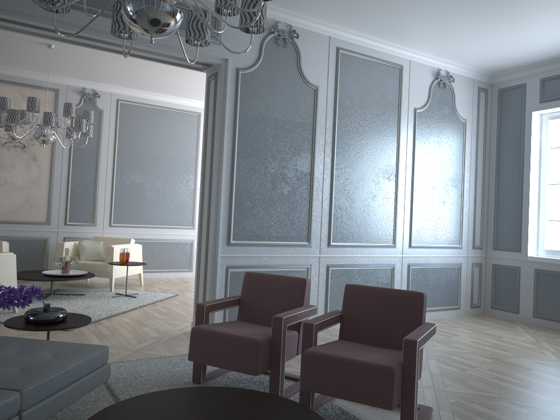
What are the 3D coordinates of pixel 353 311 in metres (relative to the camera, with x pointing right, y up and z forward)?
(0.41, -0.61, 2.70)

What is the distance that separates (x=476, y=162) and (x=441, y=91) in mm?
938

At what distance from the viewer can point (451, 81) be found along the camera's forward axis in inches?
206

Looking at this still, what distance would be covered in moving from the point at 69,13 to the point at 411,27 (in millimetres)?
2822

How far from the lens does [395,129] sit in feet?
15.9

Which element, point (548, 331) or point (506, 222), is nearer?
point (548, 331)

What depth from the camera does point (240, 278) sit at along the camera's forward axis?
3.94 metres

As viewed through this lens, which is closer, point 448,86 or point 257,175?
point 257,175

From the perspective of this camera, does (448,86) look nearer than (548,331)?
No

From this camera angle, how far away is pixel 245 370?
2468 millimetres

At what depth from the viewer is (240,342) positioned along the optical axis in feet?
8.23

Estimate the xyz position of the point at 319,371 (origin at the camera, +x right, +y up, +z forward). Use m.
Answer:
(0.18, -0.79, 2.25)

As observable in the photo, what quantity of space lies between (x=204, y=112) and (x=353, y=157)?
4.71 ft

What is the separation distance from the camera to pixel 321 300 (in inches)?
172

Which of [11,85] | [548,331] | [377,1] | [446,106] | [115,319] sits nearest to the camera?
[377,1]

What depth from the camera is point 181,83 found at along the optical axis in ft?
21.7

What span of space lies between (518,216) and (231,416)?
4.48 metres

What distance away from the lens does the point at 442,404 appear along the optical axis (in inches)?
105

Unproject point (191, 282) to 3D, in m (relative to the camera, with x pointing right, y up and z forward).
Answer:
(-1.27, -1.16, 6.96)

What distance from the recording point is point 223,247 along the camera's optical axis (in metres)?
3.86

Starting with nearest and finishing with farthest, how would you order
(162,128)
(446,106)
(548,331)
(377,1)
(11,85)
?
1. (377,1)
2. (548,331)
3. (446,106)
4. (11,85)
5. (162,128)

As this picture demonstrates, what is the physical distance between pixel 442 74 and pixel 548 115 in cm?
123

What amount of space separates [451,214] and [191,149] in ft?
13.4
